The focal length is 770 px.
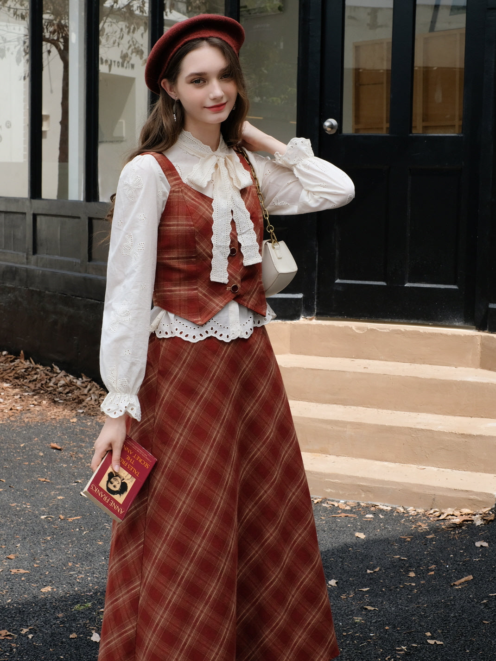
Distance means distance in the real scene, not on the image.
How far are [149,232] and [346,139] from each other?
3634mm

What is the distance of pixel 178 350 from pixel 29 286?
551 cm

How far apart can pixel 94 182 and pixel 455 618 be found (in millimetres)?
4823

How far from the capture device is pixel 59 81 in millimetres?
7109

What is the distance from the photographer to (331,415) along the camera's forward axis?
4.75 m

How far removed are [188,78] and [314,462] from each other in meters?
2.87

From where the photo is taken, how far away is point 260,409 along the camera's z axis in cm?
231

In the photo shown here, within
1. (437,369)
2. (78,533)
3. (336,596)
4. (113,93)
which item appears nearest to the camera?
(336,596)

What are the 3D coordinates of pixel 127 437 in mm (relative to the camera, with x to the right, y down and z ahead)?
(-332, 293, 2123)

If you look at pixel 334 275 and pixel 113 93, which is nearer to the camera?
pixel 334 275

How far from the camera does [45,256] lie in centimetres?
720

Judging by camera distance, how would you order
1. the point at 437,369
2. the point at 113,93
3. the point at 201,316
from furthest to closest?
the point at 113,93 > the point at 437,369 > the point at 201,316

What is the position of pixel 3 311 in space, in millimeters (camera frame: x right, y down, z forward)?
(-2450, -195, 7723)

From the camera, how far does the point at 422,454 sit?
14.8 ft

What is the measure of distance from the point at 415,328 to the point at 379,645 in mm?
2649

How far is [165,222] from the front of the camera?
2148mm

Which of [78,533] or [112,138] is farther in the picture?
[112,138]

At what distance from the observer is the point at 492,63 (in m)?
4.96

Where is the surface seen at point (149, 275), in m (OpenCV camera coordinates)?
(-0.26, -0.15, 2.07)

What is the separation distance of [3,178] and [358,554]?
5997 millimetres

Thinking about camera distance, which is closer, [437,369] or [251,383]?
[251,383]

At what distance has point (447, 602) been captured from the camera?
10.7ft

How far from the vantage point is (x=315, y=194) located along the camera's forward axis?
8.11ft
